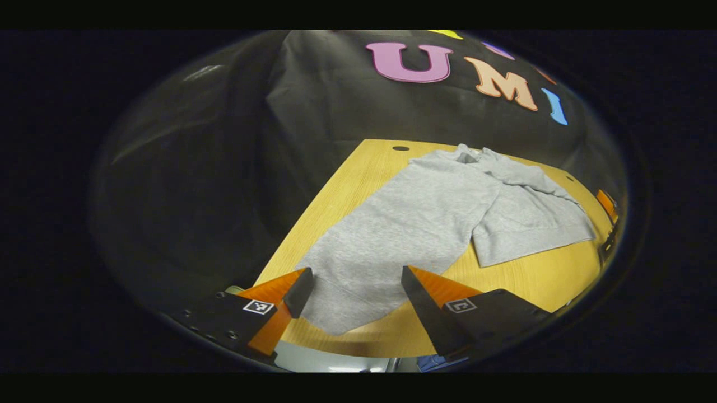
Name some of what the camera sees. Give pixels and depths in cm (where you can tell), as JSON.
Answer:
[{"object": "grey sweatshirt", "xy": [425, 224], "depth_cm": 23.3}, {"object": "wooden table", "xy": [538, 280]}]

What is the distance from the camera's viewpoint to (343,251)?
19.8 cm

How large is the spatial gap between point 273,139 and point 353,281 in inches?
28.64

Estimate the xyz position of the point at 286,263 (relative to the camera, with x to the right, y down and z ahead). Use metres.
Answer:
(-0.091, 0.084, 0.202)

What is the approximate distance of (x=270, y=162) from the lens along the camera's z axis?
2.218 feet

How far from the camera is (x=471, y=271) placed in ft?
0.556

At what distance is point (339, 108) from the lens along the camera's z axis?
615 millimetres

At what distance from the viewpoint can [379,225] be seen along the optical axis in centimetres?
23.7

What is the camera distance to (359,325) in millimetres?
129

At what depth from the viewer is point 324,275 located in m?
0.171

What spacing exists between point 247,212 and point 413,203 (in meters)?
0.561

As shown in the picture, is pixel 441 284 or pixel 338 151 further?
pixel 338 151

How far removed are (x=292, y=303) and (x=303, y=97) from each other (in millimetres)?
741

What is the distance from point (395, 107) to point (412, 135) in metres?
0.158

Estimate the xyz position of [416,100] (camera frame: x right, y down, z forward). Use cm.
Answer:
(23.6, -48.4, 58.3)

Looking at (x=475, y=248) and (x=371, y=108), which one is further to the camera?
(x=371, y=108)

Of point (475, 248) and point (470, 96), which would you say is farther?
point (470, 96)

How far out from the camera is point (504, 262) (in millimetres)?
168
